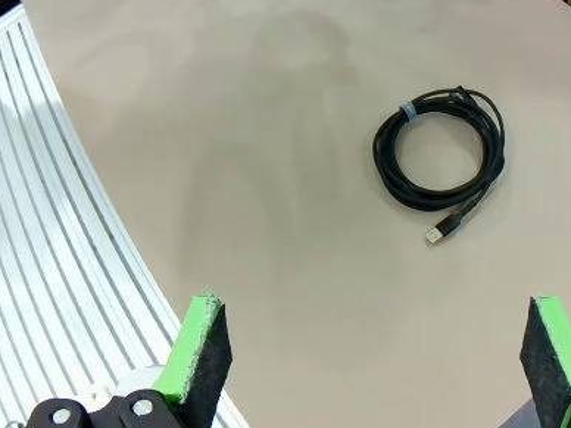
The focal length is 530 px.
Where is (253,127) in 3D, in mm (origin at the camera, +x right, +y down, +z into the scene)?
(-35, -94, 573)

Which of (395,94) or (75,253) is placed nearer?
(395,94)

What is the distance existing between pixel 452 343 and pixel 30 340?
1.815 feet

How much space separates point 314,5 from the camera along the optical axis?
642 millimetres

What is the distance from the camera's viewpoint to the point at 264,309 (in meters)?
0.485

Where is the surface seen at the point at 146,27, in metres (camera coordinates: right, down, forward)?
(-0.194, -0.248, 0.674)

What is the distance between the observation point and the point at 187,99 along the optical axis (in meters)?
0.606

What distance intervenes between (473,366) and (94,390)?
0.449 meters

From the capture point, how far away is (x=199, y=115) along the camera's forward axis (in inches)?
23.31

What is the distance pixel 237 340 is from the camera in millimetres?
477

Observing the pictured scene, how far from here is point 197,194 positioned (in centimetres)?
54.8

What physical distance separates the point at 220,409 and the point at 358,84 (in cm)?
40.8

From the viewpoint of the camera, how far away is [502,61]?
22.05 inches

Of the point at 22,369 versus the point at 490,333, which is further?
the point at 22,369

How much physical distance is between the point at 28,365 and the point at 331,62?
563 millimetres

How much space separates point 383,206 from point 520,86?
218 mm

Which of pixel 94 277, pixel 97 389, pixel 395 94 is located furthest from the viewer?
pixel 94 277

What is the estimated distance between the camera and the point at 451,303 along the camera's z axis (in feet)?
1.502

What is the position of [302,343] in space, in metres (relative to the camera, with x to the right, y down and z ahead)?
(0.013, 0.116, 0.466)

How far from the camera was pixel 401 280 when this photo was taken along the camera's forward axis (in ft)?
1.561

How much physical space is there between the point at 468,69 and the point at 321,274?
11.40 inches

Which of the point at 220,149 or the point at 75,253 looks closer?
the point at 220,149

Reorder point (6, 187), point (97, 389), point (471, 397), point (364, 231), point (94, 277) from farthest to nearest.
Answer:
point (6, 187)
point (94, 277)
point (97, 389)
point (364, 231)
point (471, 397)
